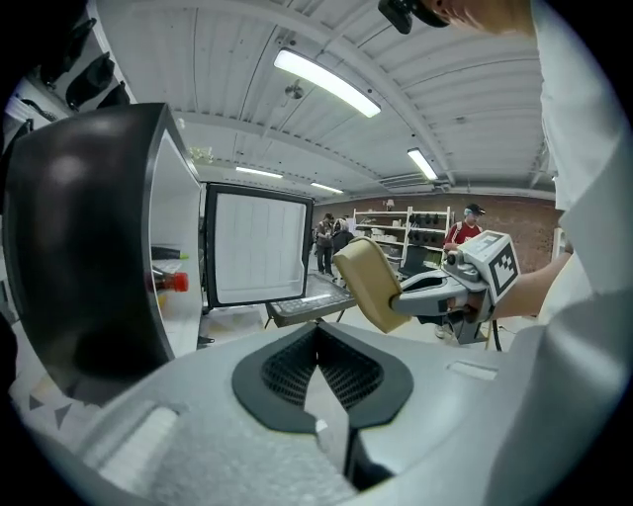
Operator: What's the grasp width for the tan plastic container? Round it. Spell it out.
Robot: six centimetres
